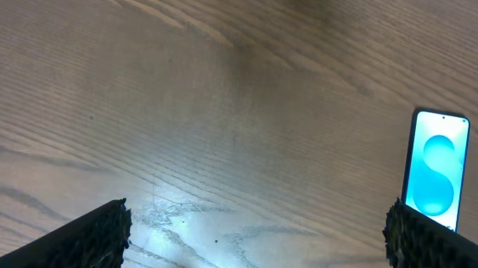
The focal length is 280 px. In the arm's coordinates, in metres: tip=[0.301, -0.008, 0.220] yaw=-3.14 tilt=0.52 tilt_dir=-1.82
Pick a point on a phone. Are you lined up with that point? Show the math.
Phone: at (440, 127)
Spot straight below the gripper: (231, 157)
Gap right in the picture: about 0.260 m
Gap up in the picture: about 0.039 m
Picture right, in the arm's axes = (cos(yaw), sin(yaw)) = (cos(-3.14), sin(-3.14)) = (-1.000, -0.002)
Picture up, in the arm's axes = (-sin(yaw), cos(yaw)) = (0.002, -1.000)
Move = gap right * picture right + gap up * picture up = 0.260 * (-1.000, -0.002) + 0.039 * (0.002, -1.000) = (-0.260, -0.040) m
Target = tip + move = (0.301, -0.008) + (-0.260, -0.040) = (0.041, -0.048) m
Length of the move = sqrt((-0.260)^2 + (-0.040)^2) = 0.263 m
Lined up (within 0.02 m)? 0.263 >= 0.02, so no
